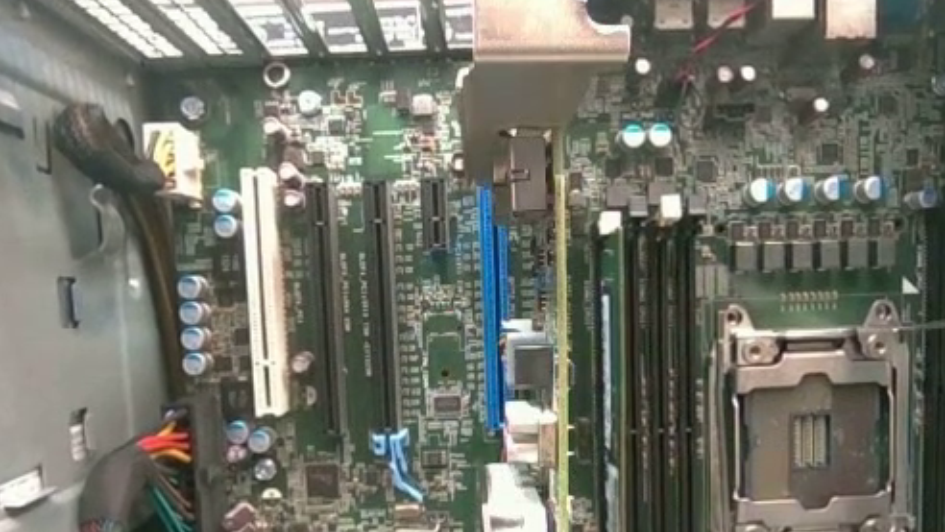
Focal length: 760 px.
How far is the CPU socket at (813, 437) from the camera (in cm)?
29.2
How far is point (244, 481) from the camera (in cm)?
27.9
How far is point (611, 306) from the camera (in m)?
0.256
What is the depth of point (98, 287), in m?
0.233
